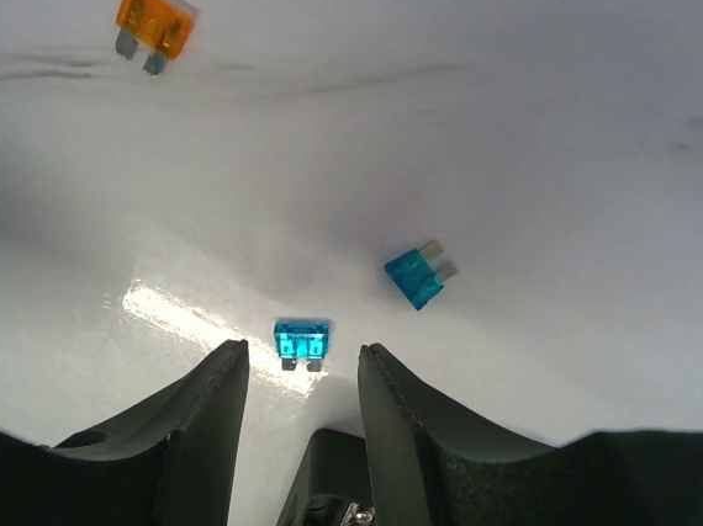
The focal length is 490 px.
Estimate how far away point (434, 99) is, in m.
0.138
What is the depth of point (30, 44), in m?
0.136
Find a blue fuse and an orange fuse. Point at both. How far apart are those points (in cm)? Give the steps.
Blue fuse: at (411, 271), depth ≈ 15.8 cm
Orange fuse: at (158, 21), depth ≈ 13.0 cm
Difference across the image ≈ 10.0 cm
Depth difference = 15.8 - 13.0 = 2.8 cm
Total distance = √(difference across the image² + depth difference²) = √(10.0² + 2.8²) = 10.4 cm
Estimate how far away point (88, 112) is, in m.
0.143
